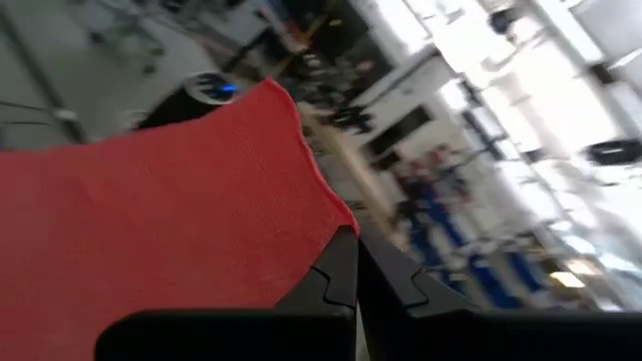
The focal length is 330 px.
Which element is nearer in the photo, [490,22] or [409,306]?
[409,306]

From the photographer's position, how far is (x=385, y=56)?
12.534ft

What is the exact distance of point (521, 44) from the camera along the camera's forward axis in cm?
346.7

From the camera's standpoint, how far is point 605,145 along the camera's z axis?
3.146m

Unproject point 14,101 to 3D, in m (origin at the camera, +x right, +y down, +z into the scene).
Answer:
(-1.473, -0.381, 1.539)

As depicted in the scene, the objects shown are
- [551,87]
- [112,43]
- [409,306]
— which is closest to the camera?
[409,306]

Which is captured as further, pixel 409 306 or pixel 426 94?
pixel 426 94

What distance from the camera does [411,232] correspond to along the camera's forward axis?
3878 mm

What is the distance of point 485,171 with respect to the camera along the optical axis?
12.439 ft

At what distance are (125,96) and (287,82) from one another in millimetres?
1159

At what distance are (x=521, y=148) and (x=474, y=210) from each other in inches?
33.74

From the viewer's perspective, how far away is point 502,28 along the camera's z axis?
3.549 metres

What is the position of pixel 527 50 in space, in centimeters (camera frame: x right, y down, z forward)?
(216.3, -139.7, 343.9)

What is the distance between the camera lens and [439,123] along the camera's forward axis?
149.84 inches

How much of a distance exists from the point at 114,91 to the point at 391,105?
2793 mm

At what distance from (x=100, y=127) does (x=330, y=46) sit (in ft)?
5.329

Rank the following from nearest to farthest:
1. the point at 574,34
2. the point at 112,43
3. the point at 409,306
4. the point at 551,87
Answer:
the point at 409,306 < the point at 574,34 < the point at 112,43 < the point at 551,87

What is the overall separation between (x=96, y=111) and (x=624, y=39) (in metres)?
3.864

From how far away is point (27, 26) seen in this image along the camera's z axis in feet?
6.156

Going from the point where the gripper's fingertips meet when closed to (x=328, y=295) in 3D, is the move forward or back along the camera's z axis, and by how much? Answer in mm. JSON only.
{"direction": "back", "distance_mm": 48}

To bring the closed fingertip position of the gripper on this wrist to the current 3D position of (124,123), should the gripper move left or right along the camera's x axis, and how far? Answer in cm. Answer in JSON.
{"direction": "left", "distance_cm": 127.8}

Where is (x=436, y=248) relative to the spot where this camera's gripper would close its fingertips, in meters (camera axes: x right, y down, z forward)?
(1.344, 0.777, 3.796)

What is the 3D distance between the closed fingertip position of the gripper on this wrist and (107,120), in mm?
2305

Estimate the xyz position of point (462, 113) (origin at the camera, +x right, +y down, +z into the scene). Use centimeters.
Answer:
(160.9, -78.8, 376.4)

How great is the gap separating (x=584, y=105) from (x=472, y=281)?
86.96 inches

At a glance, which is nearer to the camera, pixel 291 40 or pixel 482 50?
pixel 291 40

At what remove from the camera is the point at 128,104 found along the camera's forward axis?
2.193 m
